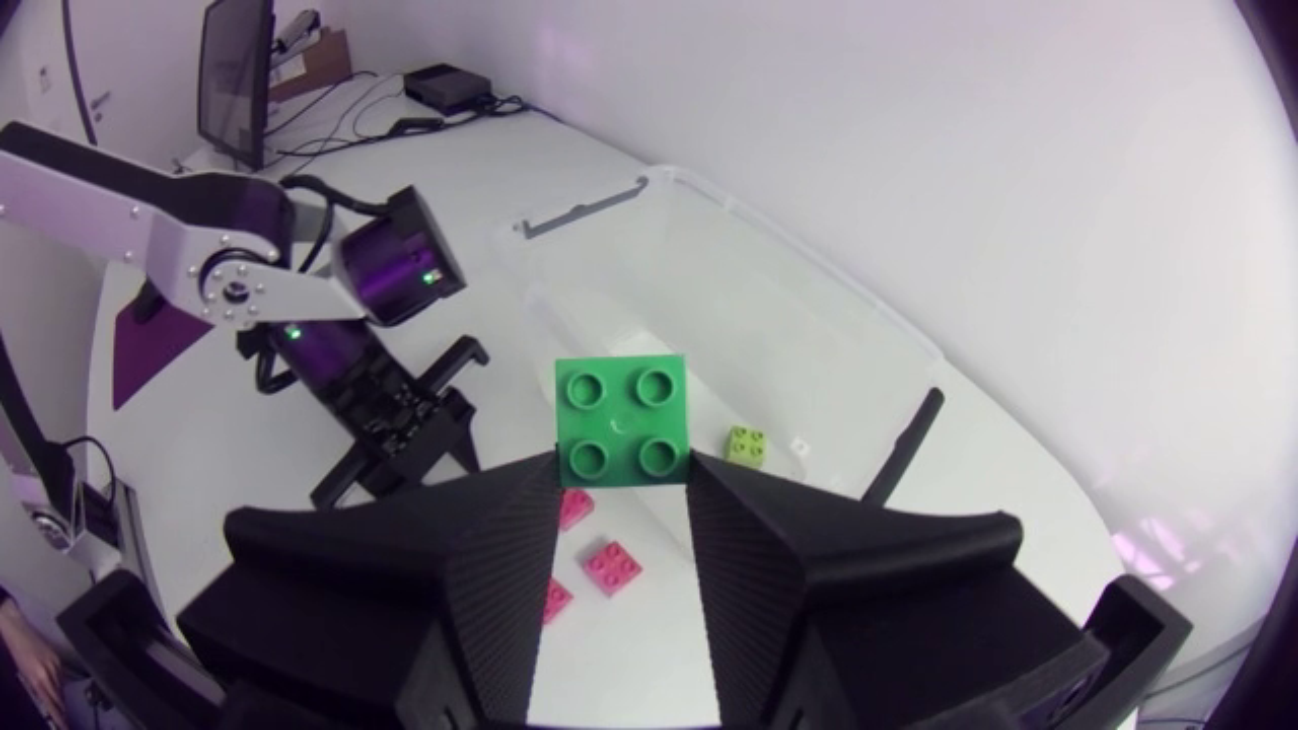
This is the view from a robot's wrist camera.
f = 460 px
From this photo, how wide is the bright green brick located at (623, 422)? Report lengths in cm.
2.9 centimeters.

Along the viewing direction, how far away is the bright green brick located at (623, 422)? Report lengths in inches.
4.0 inches.

